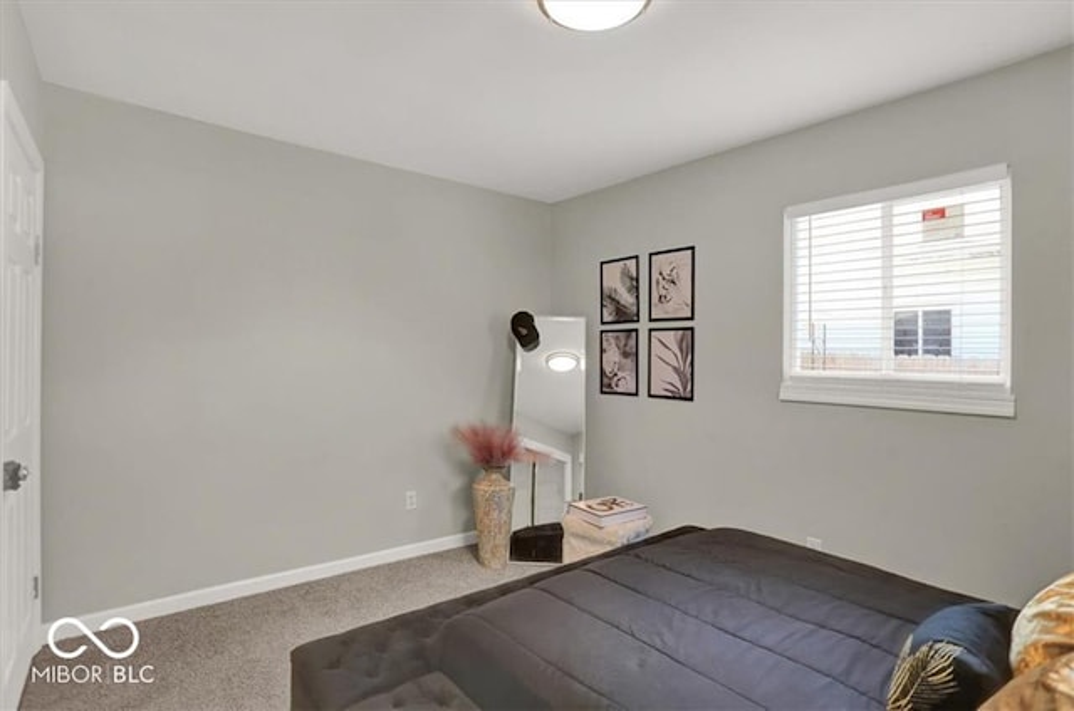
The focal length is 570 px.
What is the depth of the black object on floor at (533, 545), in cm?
367.2
